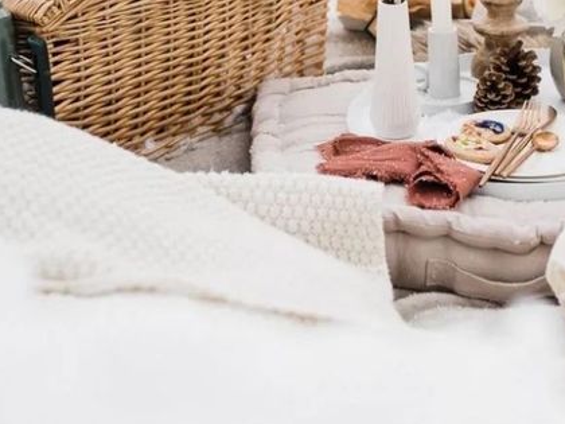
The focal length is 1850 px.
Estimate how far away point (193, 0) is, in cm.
246.1
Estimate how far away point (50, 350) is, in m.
1.551
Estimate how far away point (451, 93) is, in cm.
253.7
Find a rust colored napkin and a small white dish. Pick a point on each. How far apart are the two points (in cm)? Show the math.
Rust colored napkin: at (402, 167), depth ≈ 220.7 cm
Small white dish: at (557, 160), depth ≈ 223.3 cm
Difference in the image plane ≈ 18.7 cm
Depth difference = 223.3 - 220.7 = 2.6 cm
Distance = √(difference in the image plane² + depth difference²) = √(18.7² + 2.6²) = 18.9 cm
